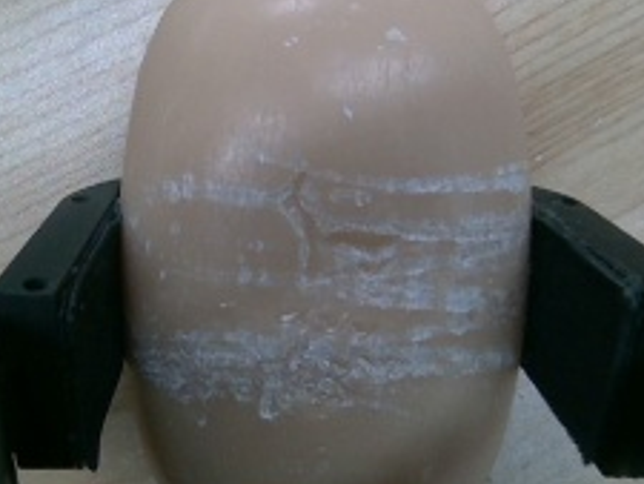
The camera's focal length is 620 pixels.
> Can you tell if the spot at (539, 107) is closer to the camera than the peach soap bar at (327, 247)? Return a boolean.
False
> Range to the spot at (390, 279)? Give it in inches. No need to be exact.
3 in.
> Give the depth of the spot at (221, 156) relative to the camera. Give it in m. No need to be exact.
0.07 m.
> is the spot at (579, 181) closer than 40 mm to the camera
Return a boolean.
False
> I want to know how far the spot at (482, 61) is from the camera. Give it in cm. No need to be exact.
8 cm.
